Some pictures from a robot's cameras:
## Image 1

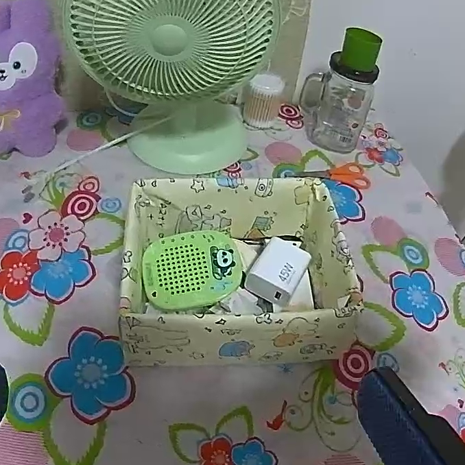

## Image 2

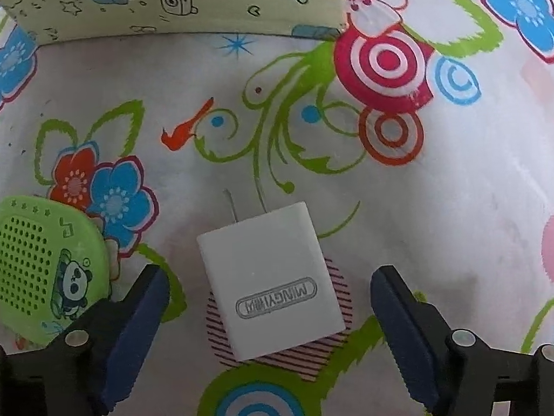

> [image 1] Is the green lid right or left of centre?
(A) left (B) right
B
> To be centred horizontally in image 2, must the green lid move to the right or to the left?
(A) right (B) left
A
